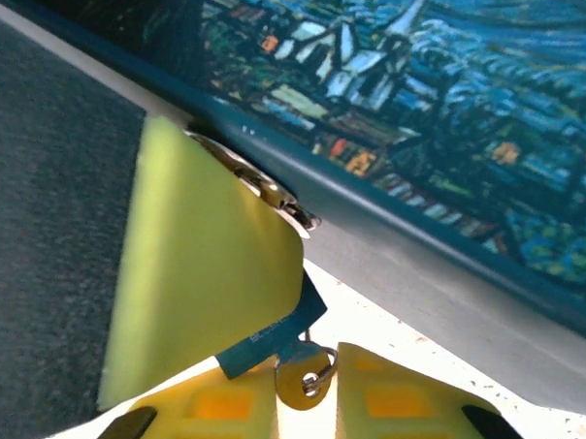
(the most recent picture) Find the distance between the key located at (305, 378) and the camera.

approx. 3.2 inches

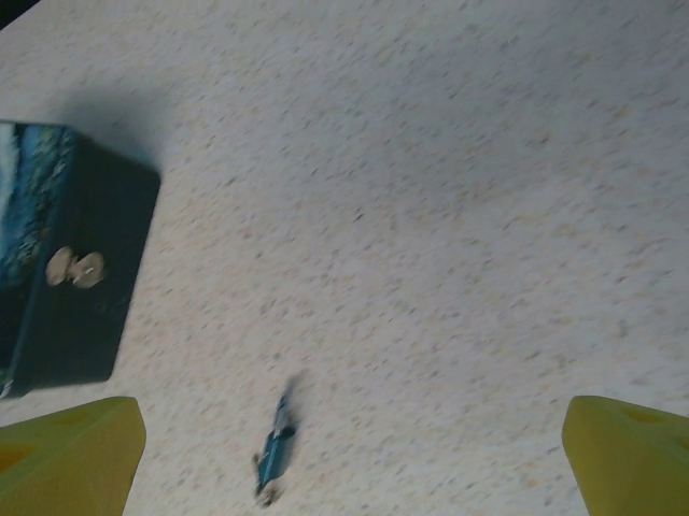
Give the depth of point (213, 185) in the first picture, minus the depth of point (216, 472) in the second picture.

-8.6 inches

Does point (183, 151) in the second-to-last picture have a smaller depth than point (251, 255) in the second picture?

yes

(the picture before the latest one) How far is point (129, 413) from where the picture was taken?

approx. 2.5 inches

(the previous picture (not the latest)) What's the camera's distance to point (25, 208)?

approx. 1.6 inches

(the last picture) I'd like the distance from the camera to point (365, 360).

approx. 9.7 inches

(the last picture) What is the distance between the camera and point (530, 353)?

approx. 8.5 inches

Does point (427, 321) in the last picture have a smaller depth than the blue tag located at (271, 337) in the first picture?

no

